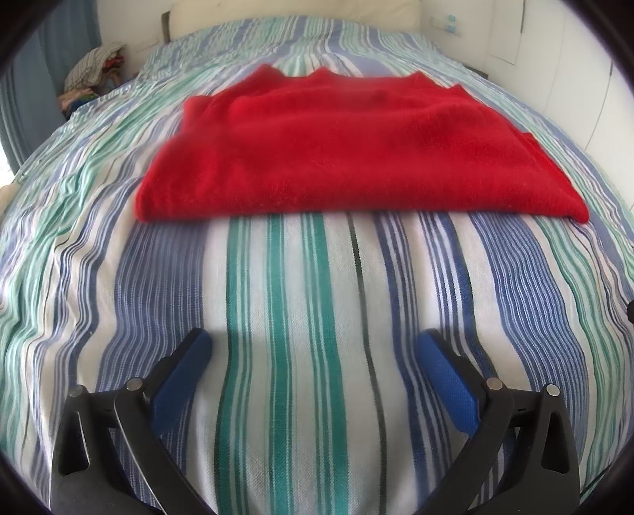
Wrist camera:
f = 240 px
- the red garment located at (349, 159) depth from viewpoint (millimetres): 122
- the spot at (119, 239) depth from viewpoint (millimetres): 108
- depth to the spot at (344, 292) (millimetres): 93
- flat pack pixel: Not in frame
